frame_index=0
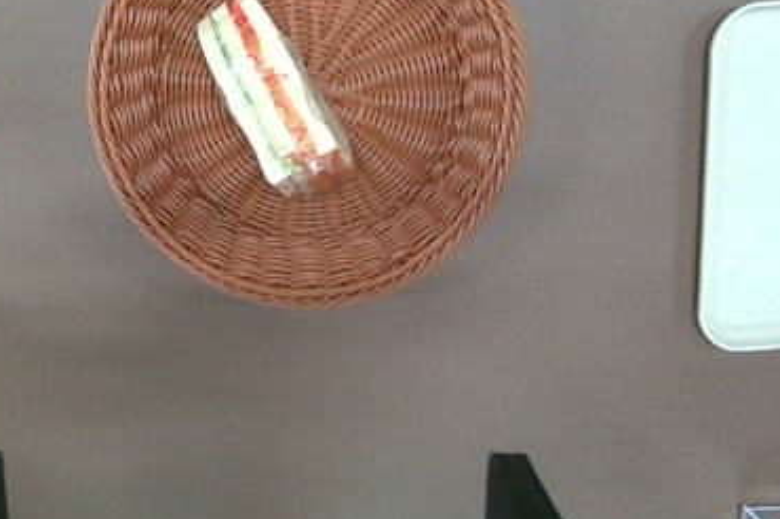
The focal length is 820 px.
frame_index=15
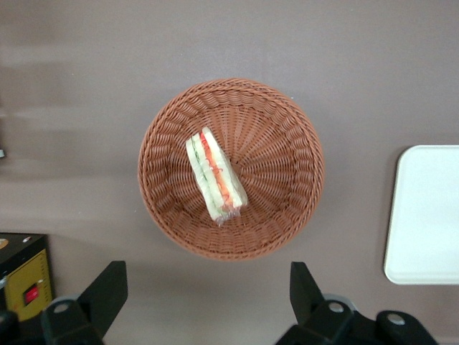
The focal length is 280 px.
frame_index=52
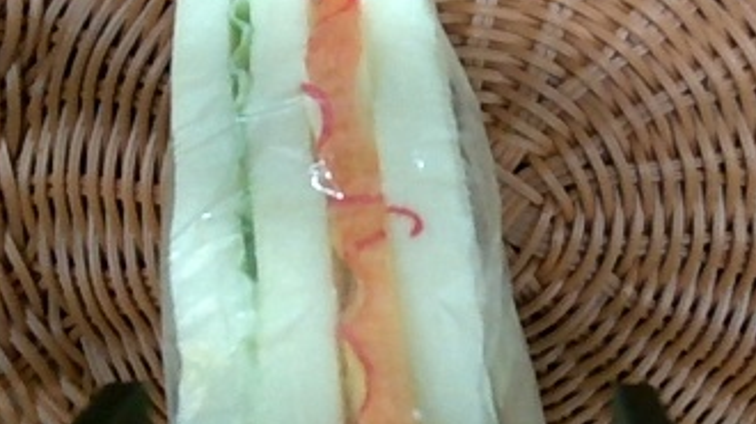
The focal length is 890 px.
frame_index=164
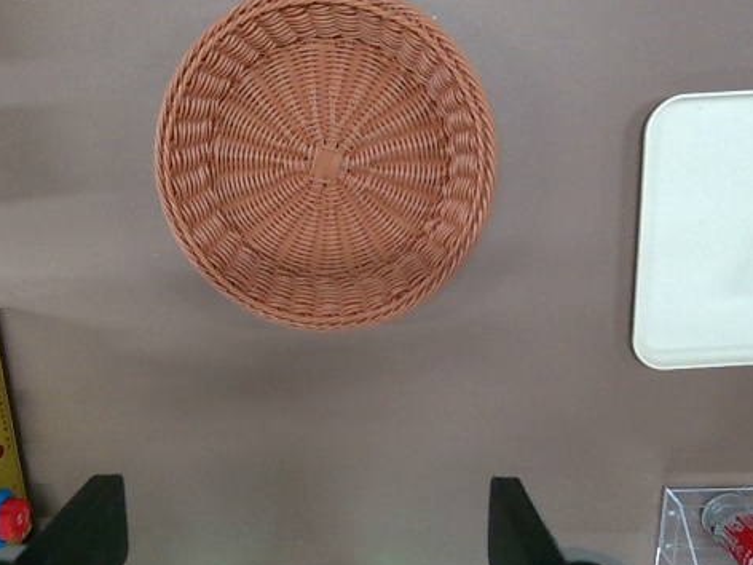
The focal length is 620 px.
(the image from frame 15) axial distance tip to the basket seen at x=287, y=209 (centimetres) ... 31
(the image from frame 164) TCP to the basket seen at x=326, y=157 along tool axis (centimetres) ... 43
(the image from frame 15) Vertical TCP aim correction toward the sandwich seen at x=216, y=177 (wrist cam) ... up
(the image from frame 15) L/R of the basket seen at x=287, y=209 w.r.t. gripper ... right
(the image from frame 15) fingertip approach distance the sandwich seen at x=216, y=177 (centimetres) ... 24
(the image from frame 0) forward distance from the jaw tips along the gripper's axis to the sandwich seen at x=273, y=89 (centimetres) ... 36
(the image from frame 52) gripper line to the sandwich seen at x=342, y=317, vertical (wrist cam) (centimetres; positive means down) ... -3
